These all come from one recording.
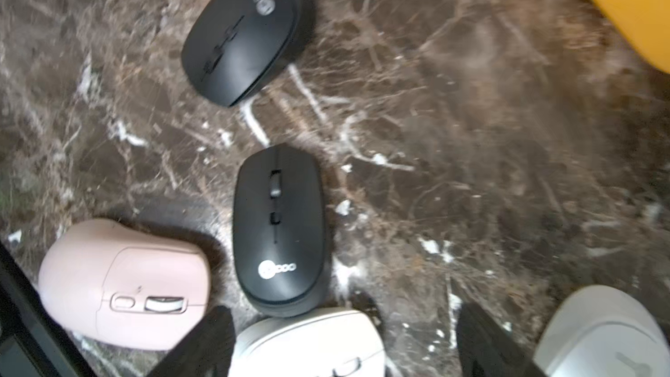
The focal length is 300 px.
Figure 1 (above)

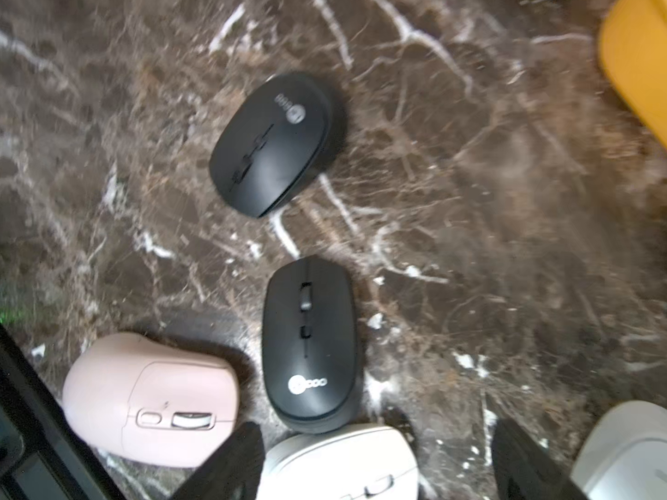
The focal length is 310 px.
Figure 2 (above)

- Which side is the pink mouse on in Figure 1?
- Left
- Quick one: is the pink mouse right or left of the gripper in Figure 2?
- Left
